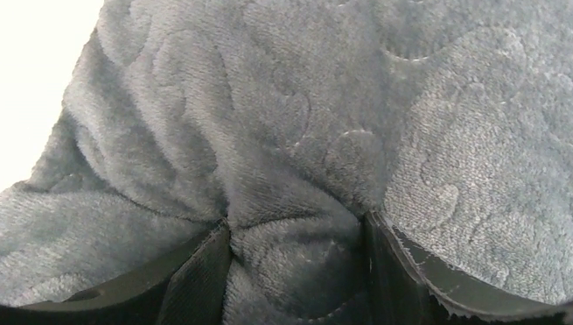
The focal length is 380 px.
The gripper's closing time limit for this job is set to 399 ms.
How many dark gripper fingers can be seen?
Two dark gripper fingers can be seen.
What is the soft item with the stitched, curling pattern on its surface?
It is a plush, quilted piece of grey fabric, such as a blanket or cover.
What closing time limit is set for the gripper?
The gripper's closing time limit is set to 399 ms.
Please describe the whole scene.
A soft grey fabric with a raised, quilted pattern fills most of the view, bunched into folds. Two dark gripper fingers reach in from the bottom edge and press against it. A plain, bright white area shows at the upper left.
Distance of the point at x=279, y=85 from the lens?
The estimated depth of the point at x=279, y=85 from the camera is 12.6 centimetres.
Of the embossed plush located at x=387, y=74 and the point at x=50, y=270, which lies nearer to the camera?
The embossed plush located at x=387, y=74 and the point at x=50, y=270 differ in depth, and the closer of them is the point at x=50, y=270.
